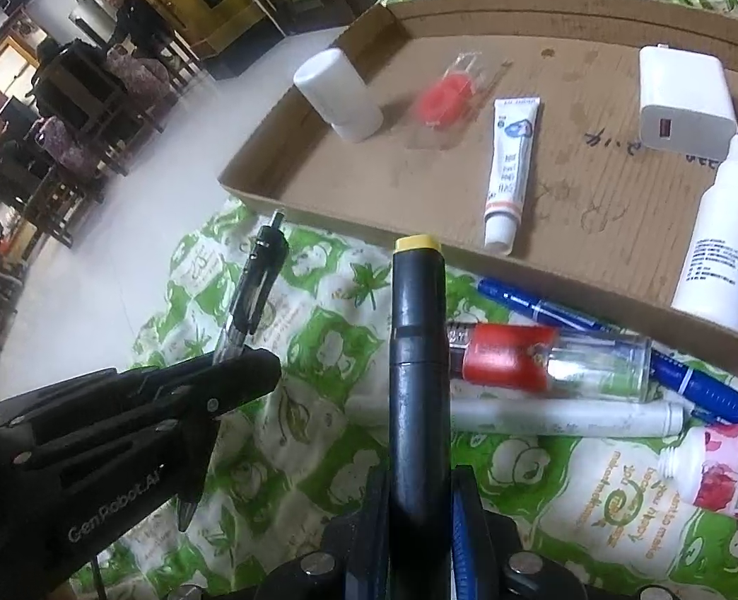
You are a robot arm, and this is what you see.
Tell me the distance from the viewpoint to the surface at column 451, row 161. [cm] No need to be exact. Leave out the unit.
21
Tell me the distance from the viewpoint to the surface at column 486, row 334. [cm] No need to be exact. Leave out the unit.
16
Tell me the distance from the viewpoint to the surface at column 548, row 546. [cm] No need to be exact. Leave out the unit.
11
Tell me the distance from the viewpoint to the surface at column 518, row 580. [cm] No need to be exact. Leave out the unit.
6
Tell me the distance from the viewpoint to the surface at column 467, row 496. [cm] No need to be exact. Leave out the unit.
9
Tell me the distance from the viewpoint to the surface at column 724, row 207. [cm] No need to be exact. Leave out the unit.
11
